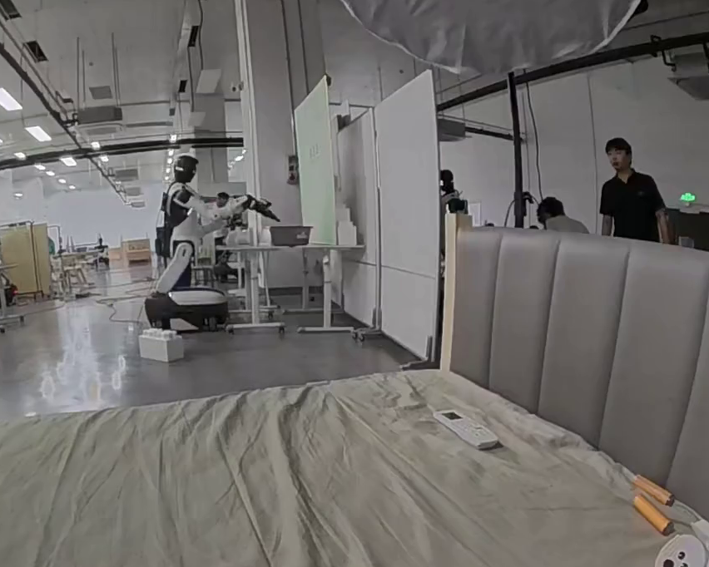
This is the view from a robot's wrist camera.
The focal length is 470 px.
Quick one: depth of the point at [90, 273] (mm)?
Around 6242 millimetres.
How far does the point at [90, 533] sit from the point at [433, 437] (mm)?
Around 570 millimetres.
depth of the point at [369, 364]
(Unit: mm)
Around 3075 millimetres.
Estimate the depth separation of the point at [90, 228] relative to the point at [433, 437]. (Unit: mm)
Around 5592 millimetres.
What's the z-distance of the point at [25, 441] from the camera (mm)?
Around 659 millimetres.
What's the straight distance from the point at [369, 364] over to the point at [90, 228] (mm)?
Around 5369 millimetres.
